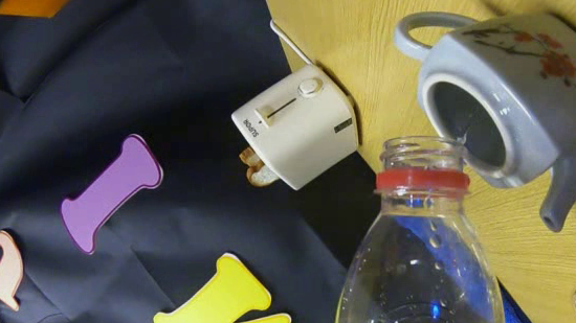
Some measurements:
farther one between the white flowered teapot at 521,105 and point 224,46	point 224,46
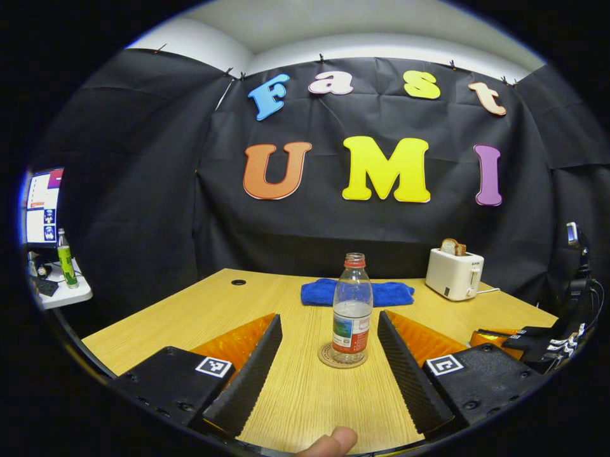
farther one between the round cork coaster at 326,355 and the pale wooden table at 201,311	pale wooden table
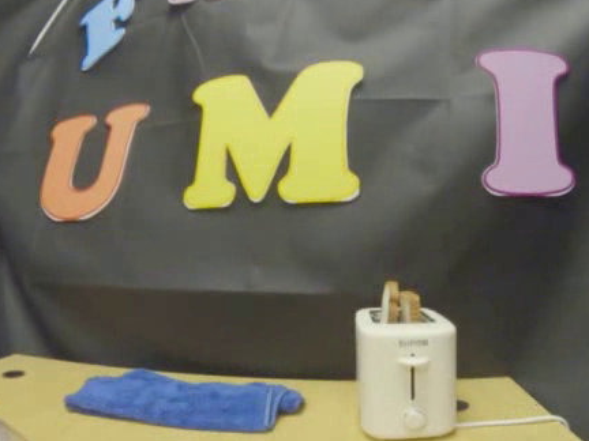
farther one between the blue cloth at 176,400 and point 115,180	point 115,180
